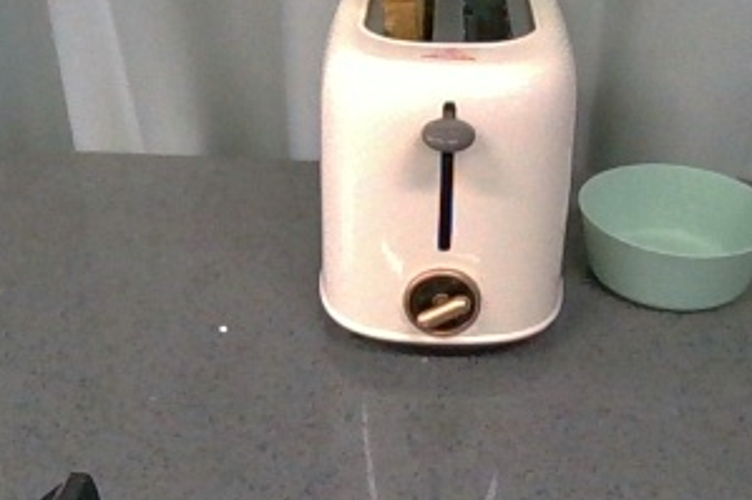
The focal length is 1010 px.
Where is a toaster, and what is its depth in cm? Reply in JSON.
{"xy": [448, 129], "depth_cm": 45.3}
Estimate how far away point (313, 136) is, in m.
0.763
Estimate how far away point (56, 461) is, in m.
0.476
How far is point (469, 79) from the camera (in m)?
0.465
